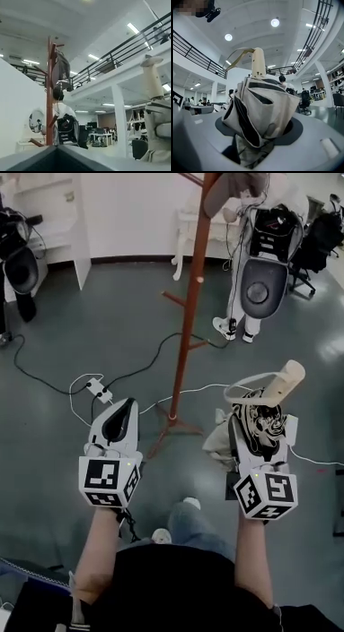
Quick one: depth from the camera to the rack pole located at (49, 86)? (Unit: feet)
1.7
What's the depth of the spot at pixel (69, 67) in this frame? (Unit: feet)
2.0
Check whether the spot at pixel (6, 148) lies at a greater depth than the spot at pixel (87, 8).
No
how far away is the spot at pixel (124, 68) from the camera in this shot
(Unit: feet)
10.9
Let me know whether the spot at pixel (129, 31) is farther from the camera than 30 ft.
No
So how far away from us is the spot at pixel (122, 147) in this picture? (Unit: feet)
9.4
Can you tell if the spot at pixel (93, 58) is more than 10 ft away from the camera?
Yes
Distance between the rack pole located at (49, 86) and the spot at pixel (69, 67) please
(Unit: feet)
0.5
